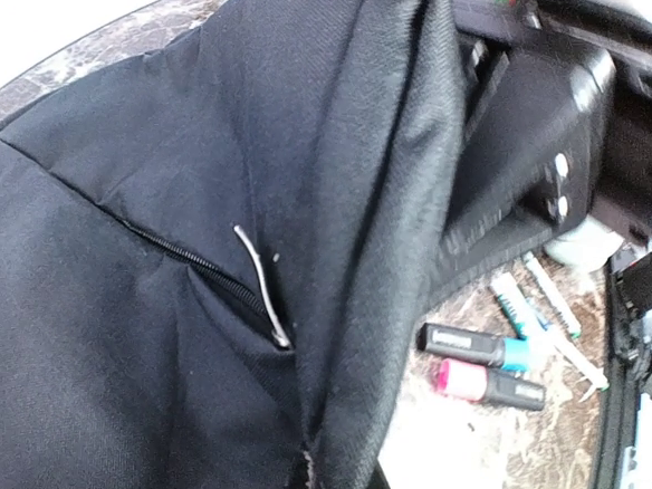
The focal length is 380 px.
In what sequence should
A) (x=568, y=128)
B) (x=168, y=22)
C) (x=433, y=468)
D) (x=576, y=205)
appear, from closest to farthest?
(x=568, y=128) → (x=576, y=205) → (x=433, y=468) → (x=168, y=22)

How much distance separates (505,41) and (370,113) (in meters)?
0.04

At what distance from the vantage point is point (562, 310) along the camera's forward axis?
328 mm

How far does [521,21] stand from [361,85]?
44mm

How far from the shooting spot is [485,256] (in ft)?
0.34

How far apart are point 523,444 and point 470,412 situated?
0.199 feet

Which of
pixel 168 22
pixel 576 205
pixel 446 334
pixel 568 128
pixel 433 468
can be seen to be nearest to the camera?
pixel 568 128

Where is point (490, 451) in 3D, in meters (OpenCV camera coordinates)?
(0.125, 0.157, 0.243)

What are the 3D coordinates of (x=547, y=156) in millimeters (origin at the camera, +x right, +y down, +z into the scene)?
(45, -18, 68)

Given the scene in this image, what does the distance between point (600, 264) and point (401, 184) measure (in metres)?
0.39

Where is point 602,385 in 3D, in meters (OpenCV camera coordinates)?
(0.279, 0.142, 0.299)

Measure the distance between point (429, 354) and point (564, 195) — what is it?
8.39 inches

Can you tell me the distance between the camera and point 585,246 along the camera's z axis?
0.30 meters

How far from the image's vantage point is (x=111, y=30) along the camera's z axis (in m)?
0.38

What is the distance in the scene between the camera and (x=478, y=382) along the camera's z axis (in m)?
0.26

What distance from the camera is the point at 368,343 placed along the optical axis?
7.1 cm

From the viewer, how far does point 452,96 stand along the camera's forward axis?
0.07 m

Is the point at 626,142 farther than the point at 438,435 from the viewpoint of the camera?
No

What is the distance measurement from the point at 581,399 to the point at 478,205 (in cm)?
33.7

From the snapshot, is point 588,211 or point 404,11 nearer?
point 404,11

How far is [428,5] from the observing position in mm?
63

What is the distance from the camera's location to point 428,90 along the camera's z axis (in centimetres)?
6.6

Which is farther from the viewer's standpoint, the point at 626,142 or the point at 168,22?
the point at 168,22
